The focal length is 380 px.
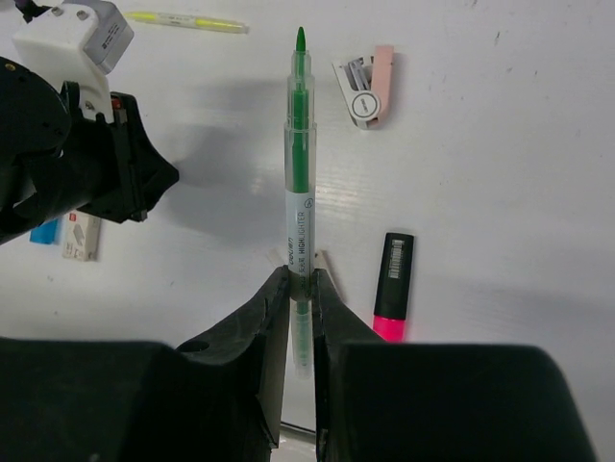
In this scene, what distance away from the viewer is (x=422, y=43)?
32.4 cm

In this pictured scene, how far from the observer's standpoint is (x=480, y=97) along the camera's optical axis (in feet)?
1.025

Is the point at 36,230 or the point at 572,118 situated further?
the point at 36,230

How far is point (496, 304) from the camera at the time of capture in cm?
31.1

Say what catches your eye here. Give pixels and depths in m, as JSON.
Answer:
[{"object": "green pen", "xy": [301, 192], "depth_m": 0.121}]

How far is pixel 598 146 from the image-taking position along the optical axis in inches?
11.44

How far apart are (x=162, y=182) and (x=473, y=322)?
307 mm

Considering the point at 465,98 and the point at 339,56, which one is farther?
the point at 339,56

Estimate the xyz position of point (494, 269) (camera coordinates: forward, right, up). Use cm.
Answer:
(31.1, 14.8, -3.5)

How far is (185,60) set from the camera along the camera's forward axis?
0.384 meters

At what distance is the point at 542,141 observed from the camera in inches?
11.84

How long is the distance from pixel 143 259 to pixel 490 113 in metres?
0.363

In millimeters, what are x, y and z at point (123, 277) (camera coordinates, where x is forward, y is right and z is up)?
(407, -209, -54)

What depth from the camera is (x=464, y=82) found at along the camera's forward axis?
316 mm

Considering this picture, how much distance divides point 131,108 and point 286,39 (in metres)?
0.161

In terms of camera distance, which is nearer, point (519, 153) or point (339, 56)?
point (519, 153)

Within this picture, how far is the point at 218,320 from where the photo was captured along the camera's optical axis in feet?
1.239

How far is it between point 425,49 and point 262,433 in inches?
13.24
